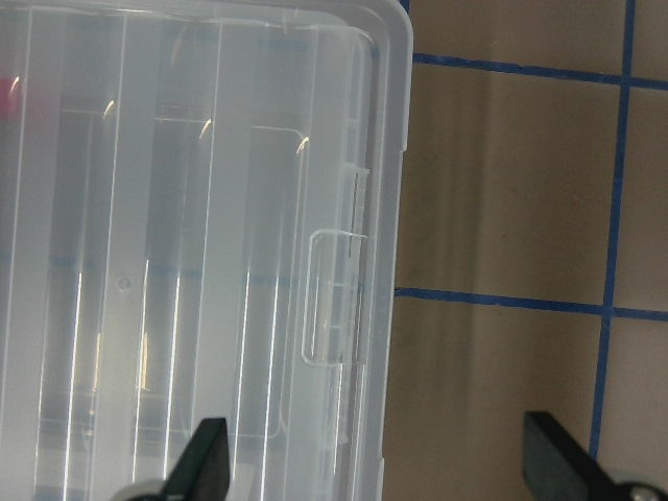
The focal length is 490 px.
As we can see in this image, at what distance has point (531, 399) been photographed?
1.618ft

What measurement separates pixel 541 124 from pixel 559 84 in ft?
0.15

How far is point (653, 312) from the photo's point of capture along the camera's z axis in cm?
49.7

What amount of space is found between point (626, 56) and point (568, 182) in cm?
14.4

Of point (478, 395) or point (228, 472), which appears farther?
point (478, 395)

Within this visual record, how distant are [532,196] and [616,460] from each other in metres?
0.28

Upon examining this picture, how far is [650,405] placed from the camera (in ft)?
1.63

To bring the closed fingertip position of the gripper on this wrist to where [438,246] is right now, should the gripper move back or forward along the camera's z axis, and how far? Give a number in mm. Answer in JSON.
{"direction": "forward", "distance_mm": 330}

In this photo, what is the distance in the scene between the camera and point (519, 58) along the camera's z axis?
0.49 meters

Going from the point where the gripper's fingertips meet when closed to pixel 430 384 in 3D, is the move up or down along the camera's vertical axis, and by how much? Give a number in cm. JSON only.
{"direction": "down", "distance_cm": 7.8}

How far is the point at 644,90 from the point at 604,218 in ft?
0.46

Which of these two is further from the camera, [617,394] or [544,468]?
[617,394]

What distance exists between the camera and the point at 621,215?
1.630 ft

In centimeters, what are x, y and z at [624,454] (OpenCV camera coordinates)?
(29.7, 21.0, 49.6)

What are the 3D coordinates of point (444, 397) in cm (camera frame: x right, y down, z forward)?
(10.9, 14.8, 49.0)

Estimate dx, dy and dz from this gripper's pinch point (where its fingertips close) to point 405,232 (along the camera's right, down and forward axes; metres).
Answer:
(0.058, -0.076, 0.329)

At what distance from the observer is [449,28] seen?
49.1cm

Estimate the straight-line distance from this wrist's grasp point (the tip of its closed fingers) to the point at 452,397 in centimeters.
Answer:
35.9

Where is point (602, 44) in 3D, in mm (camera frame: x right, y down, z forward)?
(274, -212, 496)

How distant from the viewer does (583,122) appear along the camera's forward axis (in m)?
0.50

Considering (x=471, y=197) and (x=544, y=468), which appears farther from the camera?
(x=471, y=197)

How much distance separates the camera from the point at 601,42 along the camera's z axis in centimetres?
49.6

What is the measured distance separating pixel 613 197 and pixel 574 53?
6.02 inches

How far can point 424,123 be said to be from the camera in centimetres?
49.0

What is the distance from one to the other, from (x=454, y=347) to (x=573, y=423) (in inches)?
5.75
